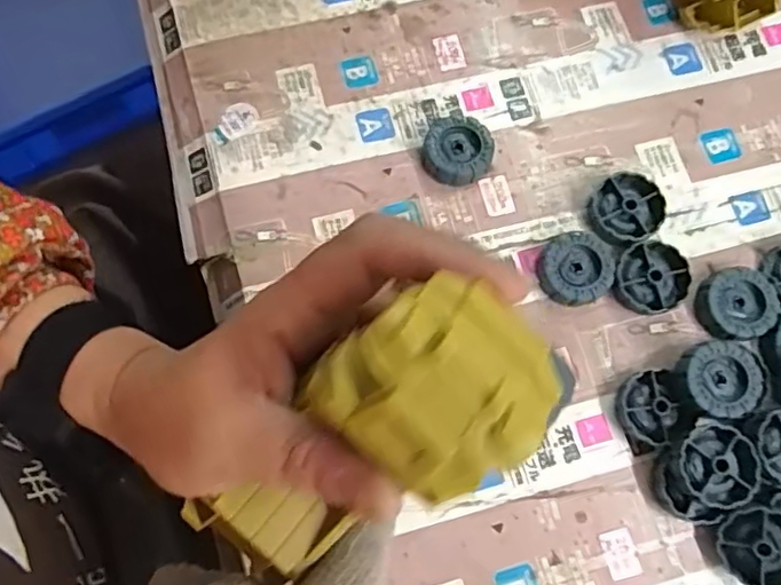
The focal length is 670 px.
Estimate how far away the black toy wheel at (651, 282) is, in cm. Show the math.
Edges: (614, 278), (692, 278)
Actual size: about 4.2 cm
Size in pixels = 692 - 614 = 78 px
Depth = focal length * actual size / size in pixels = 670 * 4.2 / 78 = 36.1 cm
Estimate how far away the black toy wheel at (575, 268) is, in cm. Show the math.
Edges: (534, 267), (616, 267)
Actual size: about 4.4 cm
Size in pixels = 616 - 534 = 82 px
Depth = focal length * actual size / size in pixels = 670 * 4.4 / 82 = 36.0 cm
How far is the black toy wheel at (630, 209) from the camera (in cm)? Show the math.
Edges: (585, 209), (666, 209)
Actual size: about 4.4 cm
Size in pixels = 666 - 585 = 81 px
Depth = focal length * actual size / size in pixels = 670 * 4.4 / 81 = 36.4 cm
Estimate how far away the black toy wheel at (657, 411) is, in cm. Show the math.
Edges: (619, 427), (685, 386)
Actual size: about 4.0 cm
Size in pixels = sqrt((685 - 619)^2 + (427 - 386)^2) = 78 px
Depth = focal length * actual size / size in pixels = 670 * 4.0 / 78 = 34.4 cm
